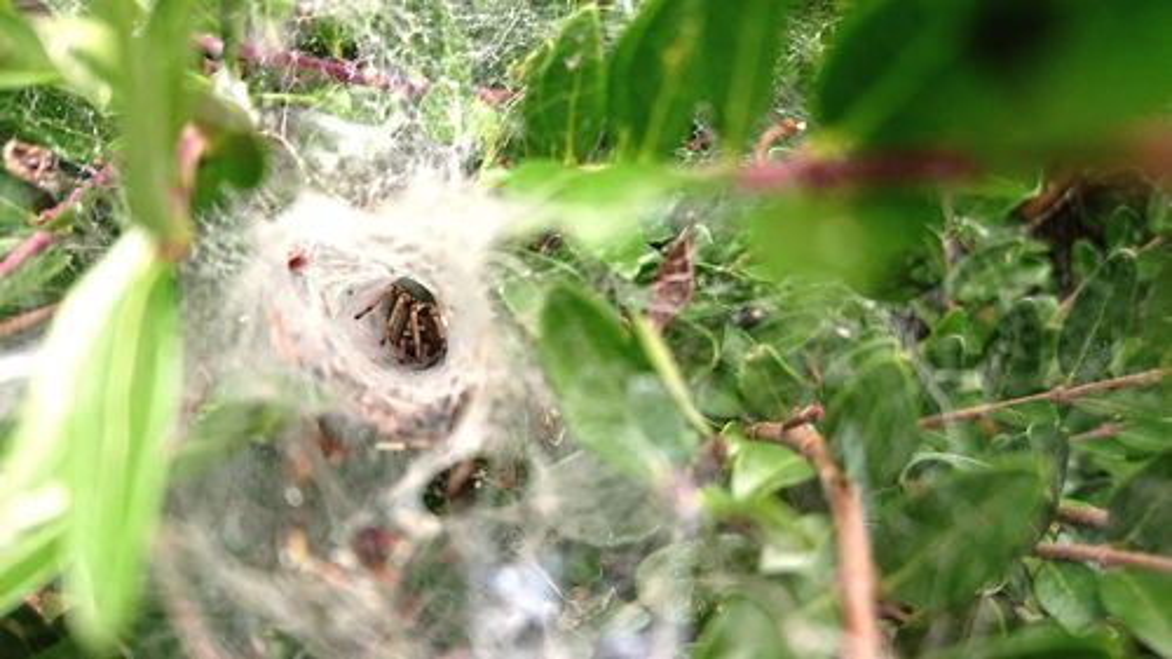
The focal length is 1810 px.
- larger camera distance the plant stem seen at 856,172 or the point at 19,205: point at 19,205
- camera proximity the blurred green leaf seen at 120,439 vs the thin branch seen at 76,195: blurred green leaf
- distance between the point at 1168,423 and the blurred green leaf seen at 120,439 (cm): 16.7
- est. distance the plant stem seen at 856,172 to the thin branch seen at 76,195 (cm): 14.2
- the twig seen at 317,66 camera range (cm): 31.6
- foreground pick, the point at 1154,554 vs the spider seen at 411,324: point at 1154,554
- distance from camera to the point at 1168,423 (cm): 28.6
